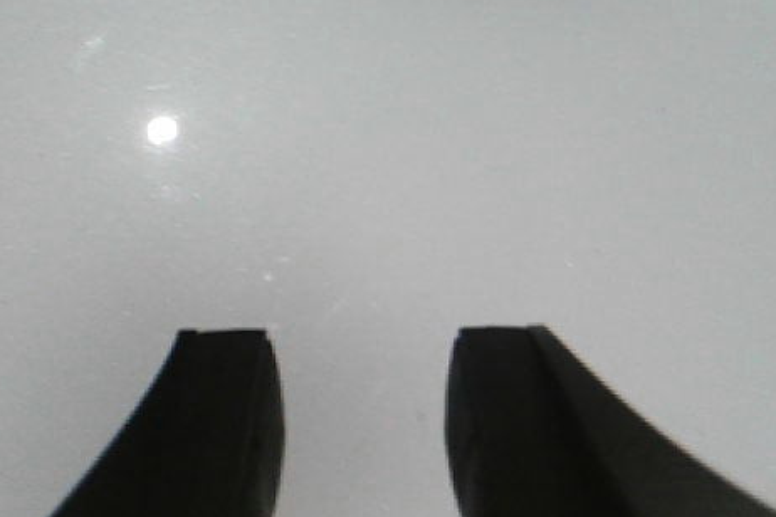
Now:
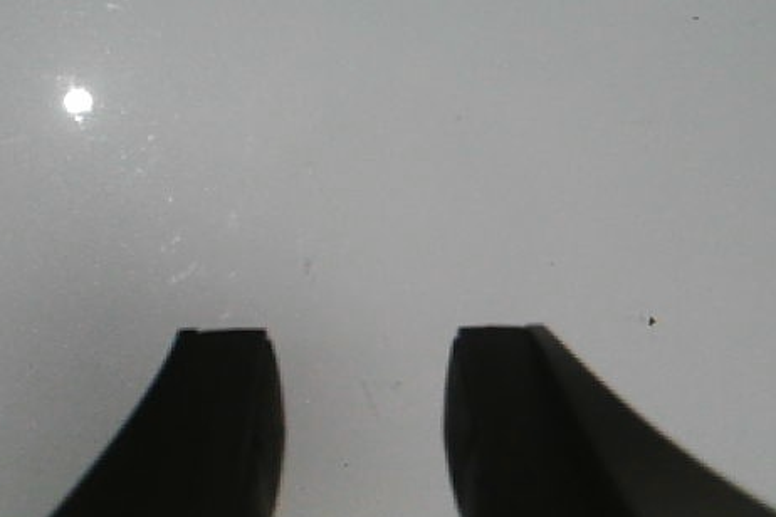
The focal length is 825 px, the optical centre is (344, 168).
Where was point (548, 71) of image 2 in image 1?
[702, 203]
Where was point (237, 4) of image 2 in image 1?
[360, 111]
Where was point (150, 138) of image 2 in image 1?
[263, 260]
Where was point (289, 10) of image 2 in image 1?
[415, 121]
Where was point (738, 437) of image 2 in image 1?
out of view
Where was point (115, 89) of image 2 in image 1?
[229, 203]
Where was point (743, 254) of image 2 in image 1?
out of view
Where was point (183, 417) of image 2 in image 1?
on the gripper
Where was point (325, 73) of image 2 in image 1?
[452, 193]
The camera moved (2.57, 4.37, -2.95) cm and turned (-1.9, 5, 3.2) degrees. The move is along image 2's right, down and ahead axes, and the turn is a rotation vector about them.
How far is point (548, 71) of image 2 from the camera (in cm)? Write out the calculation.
Same point in image 1: (702, 203)
Lens distortion: small
Corrected for the turn = (702, 203) rotated by (1.9, -5, -3.2) degrees = (620, 158)
Disparity in y = 158 - 71 = 87 px
Pixels from centre = 158 - 168 = -10 px
Depth = (focal length * move down - pixels from centre * move ahead) / disparity = (825 * 4.37 - (-10) * (-2.95)) / 87 = (3605.25 - 29.5) / 87 = 3575.75 / 87 = 41.1 cm
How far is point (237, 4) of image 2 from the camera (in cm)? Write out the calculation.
Same point in image 1: (360, 111)
Lens distortion: small
Corrected for the turn = (360, 111) rotated by (1.9, -5, -3.2) degrees = (284, 84)
Disparity in y = 84 - 4 = 80 px
Pixels from centre = 84 - 168 = -84 px
Depth = (focal length * move down - pixels from centre * move ahead) / disparity = (825 * 4.37 - (-84) * (-2.95)) / 80 = (3605.25 - 247.8) / 80 = 3357.45 / 80 = 42.0 cm
